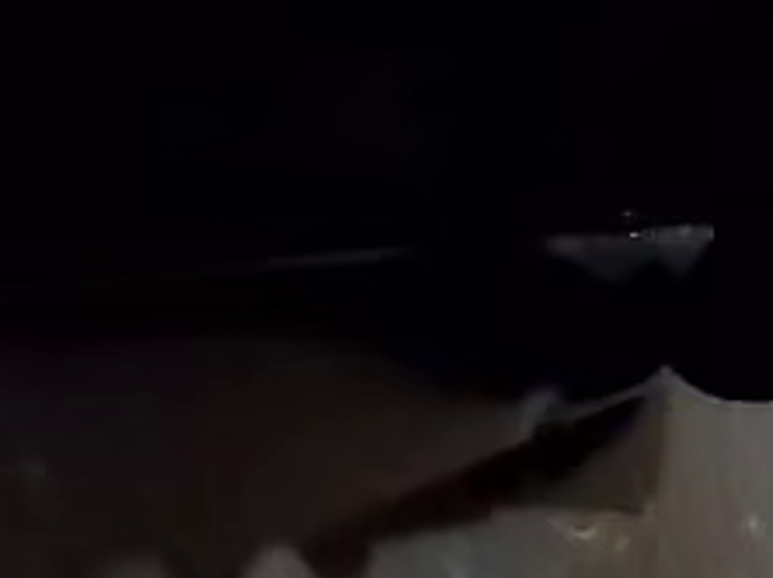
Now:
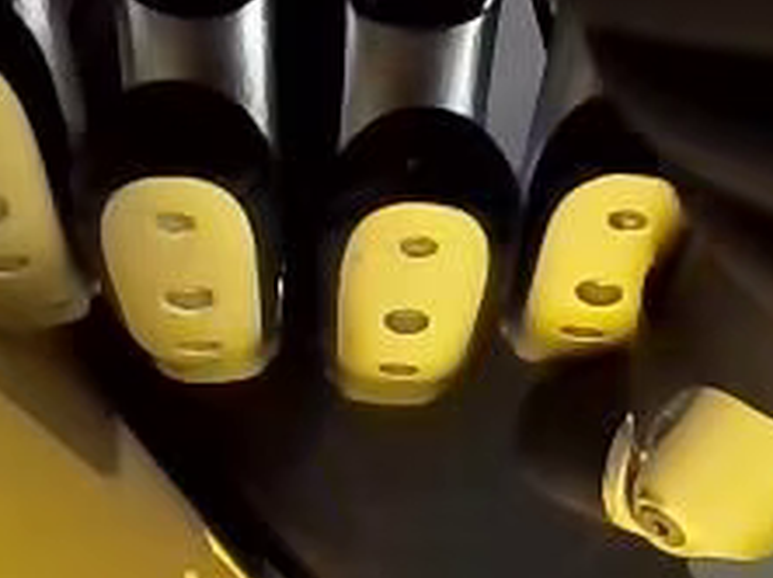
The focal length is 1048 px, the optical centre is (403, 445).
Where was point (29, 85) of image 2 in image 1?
moved
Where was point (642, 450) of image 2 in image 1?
on the gripper
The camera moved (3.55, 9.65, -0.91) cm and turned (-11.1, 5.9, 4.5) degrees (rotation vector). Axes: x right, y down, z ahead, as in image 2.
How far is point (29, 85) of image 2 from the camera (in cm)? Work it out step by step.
Match in image 1: it moved, so can't triangulate
Depth by eye ≈ 8.9 cm
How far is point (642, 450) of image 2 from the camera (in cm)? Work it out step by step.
Match in image 1: it moves with the camera, so can't triangulate
Depth by eye ≈ 9.8 cm
